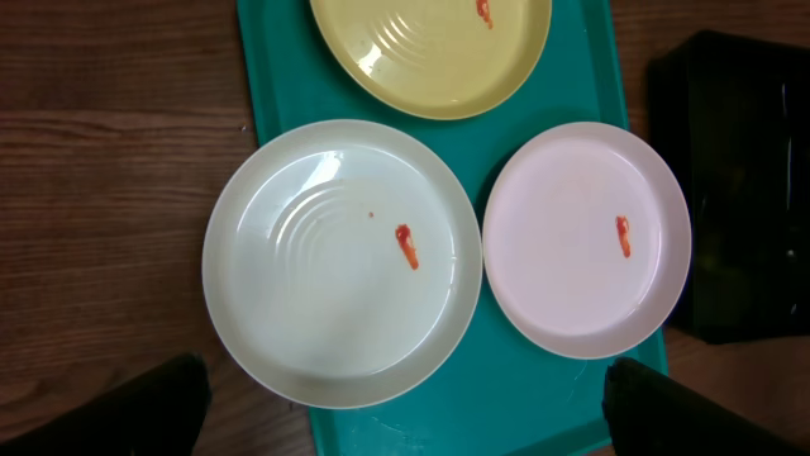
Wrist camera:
1. To get to the yellow-green plate near column 430, row 57, must the tray near column 272, row 76 move right or left in the picture?
right
2. Direction in the image for moving the white plate near column 342, row 261 to the tray near column 272, row 76? Answer up or down.
up
3. Would the gripper be moving toward the white plate near column 342, row 261 if it shifted to the right?
No.
4. To reach the white plate near column 342, row 261 in this image, which way should the yellow-green plate near column 430, row 57 go vertically?
down
